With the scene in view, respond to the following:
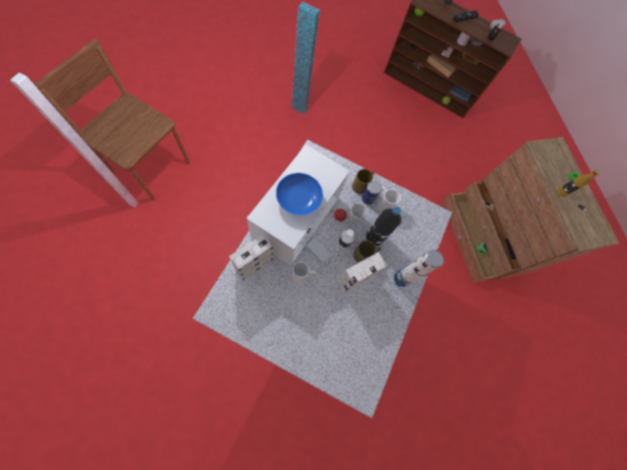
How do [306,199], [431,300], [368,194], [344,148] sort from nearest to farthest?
[306,199] → [368,194] → [431,300] → [344,148]

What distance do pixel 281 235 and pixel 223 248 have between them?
1232 millimetres

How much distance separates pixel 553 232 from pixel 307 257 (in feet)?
4.919

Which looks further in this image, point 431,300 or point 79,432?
point 431,300

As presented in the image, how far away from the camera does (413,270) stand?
128.8 cm

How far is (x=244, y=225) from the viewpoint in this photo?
96.21 inches

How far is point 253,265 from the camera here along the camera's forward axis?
1.339 meters

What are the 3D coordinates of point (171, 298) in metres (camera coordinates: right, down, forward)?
(-0.940, 0.420, 2.216)

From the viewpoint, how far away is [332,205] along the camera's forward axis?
1.583m

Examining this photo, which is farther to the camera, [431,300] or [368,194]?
[431,300]

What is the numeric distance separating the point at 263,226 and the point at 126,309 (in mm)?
1455

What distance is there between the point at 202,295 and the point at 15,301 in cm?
114.5

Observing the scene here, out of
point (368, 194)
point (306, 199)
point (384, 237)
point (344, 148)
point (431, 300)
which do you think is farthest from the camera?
point (344, 148)

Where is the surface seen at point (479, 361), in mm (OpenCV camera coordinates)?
(1139, 870, 2290)

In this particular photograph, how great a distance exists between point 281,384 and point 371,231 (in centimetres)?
124.2

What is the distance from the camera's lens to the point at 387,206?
5.048ft

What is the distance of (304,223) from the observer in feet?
4.203

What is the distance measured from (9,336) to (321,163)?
2202mm

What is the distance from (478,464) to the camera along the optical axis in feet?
6.801

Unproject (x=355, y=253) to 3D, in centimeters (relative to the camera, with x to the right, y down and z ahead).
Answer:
(18.5, 8.1, 148.3)

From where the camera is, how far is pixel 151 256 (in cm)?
229.6

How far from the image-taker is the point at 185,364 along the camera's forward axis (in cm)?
208.8
